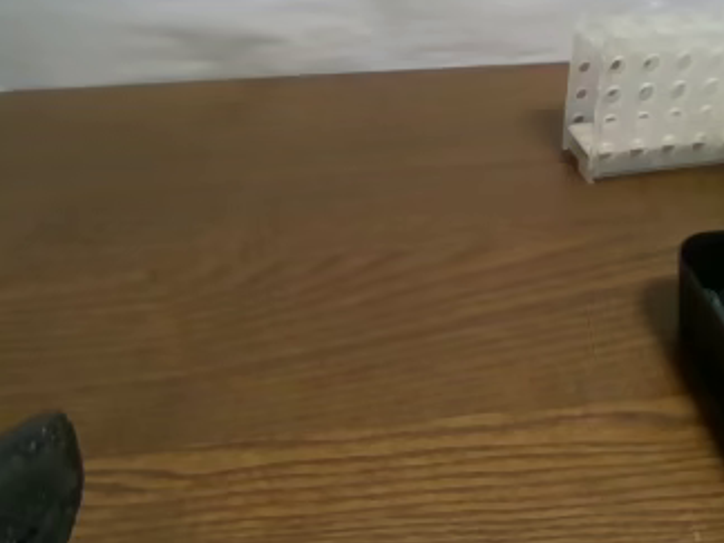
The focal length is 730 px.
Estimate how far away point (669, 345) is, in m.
0.35
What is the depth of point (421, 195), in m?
0.47
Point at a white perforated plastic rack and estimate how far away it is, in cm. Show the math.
Pixel: (698, 88)
Endpoints: (703, 15), (719, 161)
Span in pixels = sqrt((719 - 703)^2 + (161 - 15)^2) = 147 px
Actual span ≈ 9.9 cm
Depth = focal length * actual span / span in pixels = 730 * 9.9 / 147 = 49.2 cm
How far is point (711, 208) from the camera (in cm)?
45.0
